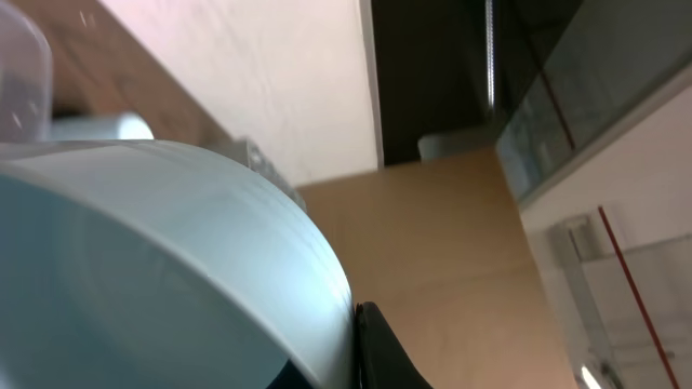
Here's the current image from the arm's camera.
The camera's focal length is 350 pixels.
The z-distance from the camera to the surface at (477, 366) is 999 millimeters.
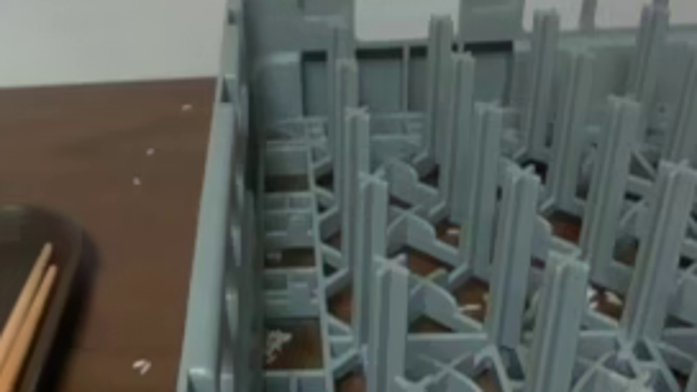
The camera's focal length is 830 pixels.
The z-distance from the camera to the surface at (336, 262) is 397 millimeters.
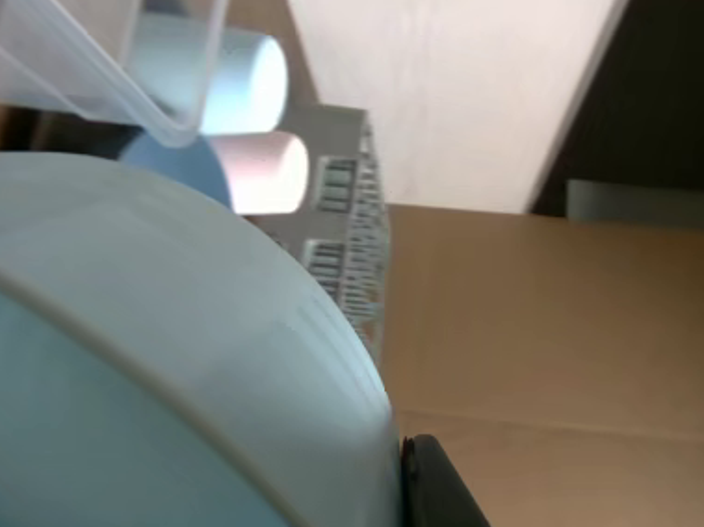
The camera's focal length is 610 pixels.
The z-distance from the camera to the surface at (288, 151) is 420 millimeters.
